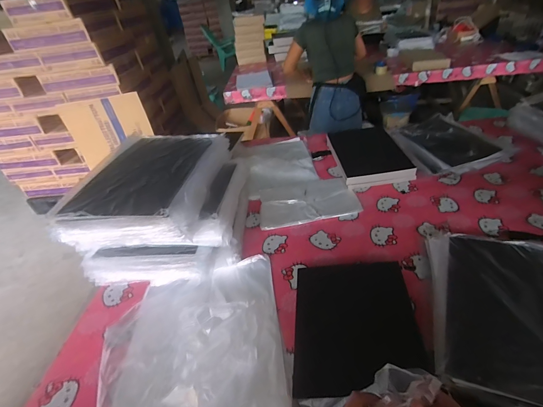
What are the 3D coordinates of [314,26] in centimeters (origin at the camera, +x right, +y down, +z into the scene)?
(26.1, -104.8, 179.4)

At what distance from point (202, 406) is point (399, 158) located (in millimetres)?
1032

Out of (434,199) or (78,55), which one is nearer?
(434,199)

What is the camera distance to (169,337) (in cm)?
70.9

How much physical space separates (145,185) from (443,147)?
1134 millimetres

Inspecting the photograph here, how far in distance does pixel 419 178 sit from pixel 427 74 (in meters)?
1.574

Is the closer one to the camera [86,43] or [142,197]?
[142,197]

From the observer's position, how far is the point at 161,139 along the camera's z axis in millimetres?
994

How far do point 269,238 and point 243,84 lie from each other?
175.2 cm

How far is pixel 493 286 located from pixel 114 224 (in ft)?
2.777

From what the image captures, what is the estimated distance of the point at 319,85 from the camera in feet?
6.357

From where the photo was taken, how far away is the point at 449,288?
658 millimetres

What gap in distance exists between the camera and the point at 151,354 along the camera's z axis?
0.691 metres

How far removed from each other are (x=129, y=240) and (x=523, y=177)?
51.92 inches

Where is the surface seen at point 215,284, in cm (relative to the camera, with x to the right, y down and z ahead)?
(-14.6, 21.5, 83.7)

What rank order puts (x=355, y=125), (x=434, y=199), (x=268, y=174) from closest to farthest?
(x=434, y=199) → (x=268, y=174) → (x=355, y=125)

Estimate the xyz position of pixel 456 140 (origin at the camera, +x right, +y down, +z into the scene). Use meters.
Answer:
(0.764, -0.262, 1.181)

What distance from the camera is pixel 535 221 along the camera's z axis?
2.804 ft

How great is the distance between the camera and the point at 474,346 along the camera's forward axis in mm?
558

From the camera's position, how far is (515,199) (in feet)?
3.069

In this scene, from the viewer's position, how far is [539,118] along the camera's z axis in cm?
110.3

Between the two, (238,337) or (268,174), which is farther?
(268,174)

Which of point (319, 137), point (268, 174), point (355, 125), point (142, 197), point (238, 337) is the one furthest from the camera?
point (355, 125)
